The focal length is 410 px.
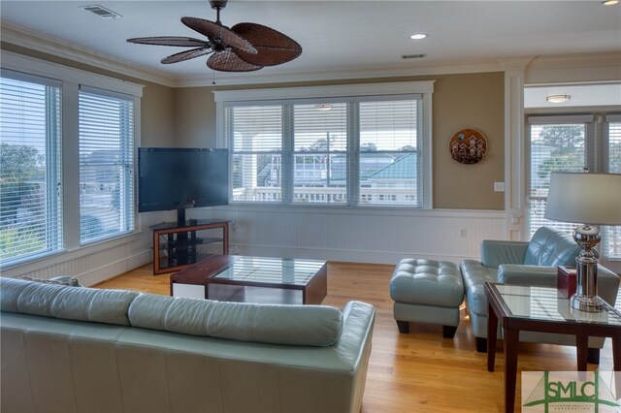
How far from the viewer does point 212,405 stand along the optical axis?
1521 mm

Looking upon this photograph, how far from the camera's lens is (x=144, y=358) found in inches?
60.9

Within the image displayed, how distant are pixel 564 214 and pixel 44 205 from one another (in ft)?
14.4

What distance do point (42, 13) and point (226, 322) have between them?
328cm

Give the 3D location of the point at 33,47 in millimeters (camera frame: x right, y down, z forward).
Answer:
(-2637, -1510, 3875)

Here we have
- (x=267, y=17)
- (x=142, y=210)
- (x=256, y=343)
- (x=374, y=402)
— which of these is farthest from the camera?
(x=142, y=210)

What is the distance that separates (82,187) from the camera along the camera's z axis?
4.50 meters

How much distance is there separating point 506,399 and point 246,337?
1446 millimetres

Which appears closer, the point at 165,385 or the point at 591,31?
the point at 165,385

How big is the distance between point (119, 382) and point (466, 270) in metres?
2.81

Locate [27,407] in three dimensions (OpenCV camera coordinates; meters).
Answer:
(-1.21, 0.86, 1.74)

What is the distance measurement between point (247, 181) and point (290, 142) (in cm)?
86

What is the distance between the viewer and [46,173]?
404cm

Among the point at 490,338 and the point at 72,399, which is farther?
the point at 490,338

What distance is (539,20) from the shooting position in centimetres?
355

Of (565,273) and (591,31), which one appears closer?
(565,273)

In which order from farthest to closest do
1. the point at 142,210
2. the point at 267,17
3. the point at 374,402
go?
the point at 142,210 → the point at 267,17 → the point at 374,402

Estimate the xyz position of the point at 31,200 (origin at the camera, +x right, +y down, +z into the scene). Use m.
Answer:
(-2.66, -0.06, 3.88)

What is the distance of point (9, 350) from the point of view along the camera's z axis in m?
1.70

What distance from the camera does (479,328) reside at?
2818 millimetres

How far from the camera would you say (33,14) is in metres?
3.34

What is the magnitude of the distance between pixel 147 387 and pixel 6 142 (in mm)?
3158

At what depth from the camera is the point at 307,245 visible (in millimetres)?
5711
